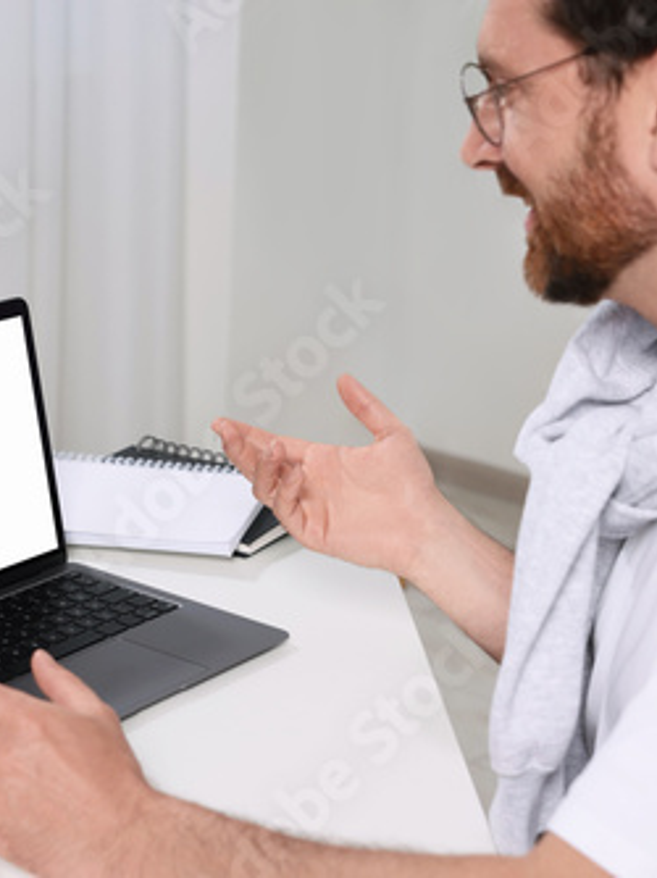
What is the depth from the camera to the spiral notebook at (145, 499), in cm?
150.1
